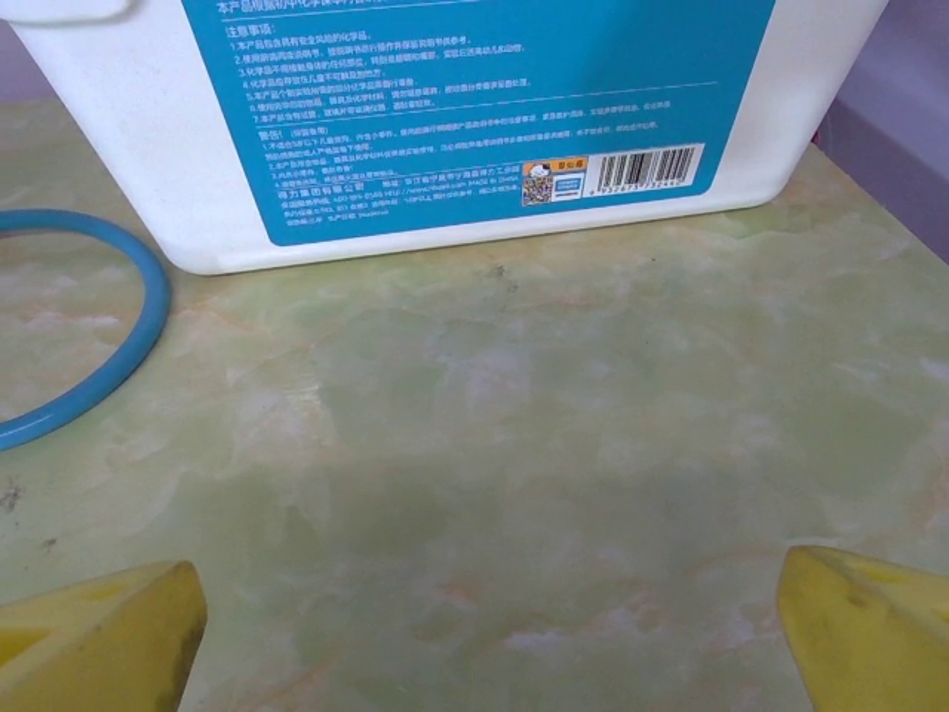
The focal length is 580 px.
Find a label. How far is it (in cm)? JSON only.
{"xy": [380, 117], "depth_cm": 19.3}
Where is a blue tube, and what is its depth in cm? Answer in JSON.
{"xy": [64, 408], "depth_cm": 19.1}
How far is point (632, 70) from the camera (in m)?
0.20
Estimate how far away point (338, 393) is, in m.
0.20
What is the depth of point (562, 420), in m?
0.19
